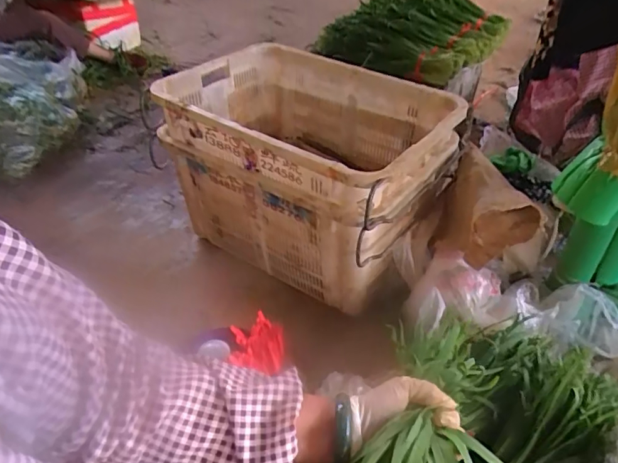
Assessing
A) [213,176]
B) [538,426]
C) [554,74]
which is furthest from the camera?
[554,74]

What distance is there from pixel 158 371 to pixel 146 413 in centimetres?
3.4

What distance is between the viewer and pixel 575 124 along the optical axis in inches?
47.93

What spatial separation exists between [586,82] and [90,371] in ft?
4.384

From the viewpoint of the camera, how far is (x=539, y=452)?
730 mm

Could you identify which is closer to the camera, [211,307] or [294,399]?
[294,399]

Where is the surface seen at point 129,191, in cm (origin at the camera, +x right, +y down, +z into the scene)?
(-59.1, -13.1, 158.8)

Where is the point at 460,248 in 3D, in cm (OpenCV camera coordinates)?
(31.9, 3.5, 102.2)

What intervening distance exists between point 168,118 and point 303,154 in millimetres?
424

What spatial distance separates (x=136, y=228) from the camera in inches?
60.37

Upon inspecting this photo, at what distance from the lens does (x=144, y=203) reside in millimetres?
1600

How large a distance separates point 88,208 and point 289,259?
2.785ft

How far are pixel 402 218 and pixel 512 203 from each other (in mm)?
219

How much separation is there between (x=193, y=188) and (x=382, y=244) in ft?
1.777

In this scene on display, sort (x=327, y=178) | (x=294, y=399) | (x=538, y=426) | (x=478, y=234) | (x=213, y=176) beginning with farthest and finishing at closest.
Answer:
(x=213, y=176) → (x=478, y=234) → (x=327, y=178) → (x=538, y=426) → (x=294, y=399)

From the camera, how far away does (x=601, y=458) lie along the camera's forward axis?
28.04 inches

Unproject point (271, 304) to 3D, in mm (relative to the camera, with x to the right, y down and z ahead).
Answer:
(-96, 186, 1228)

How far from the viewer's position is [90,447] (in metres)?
0.361

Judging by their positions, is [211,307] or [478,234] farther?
[211,307]

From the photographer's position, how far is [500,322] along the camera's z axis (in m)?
0.991

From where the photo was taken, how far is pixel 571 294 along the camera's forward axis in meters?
1.035

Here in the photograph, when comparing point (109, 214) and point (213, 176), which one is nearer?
point (213, 176)

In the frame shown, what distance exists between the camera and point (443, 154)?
3.602 feet
